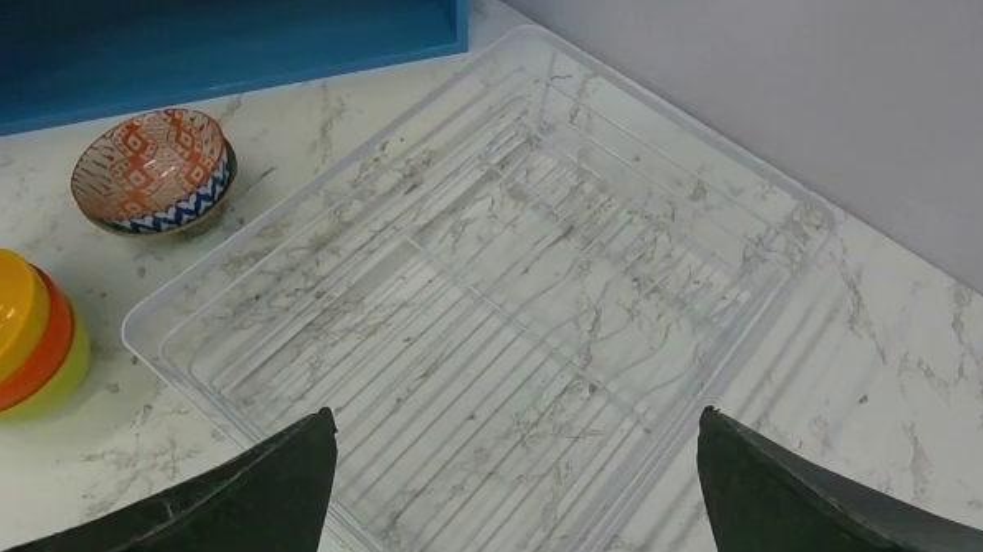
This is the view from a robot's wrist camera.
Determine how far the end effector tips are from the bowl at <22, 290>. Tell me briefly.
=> I estimate 42.2cm.
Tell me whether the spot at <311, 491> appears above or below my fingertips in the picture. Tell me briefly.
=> The spot at <311, 491> appears below the fingertips in the picture.
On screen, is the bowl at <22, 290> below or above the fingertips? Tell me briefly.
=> The bowl at <22, 290> appears above the fingertips in the image.
